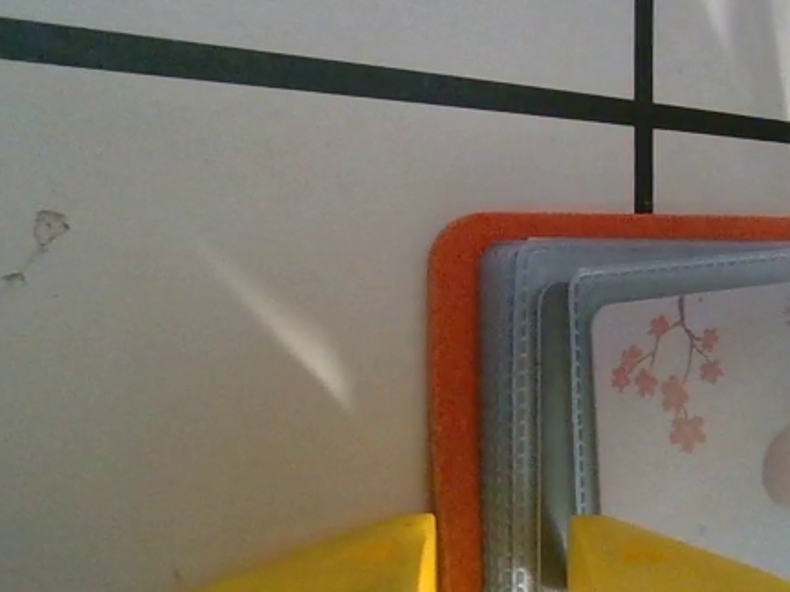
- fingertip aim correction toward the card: 3 cm to the right, 1 cm up
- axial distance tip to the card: 2 cm
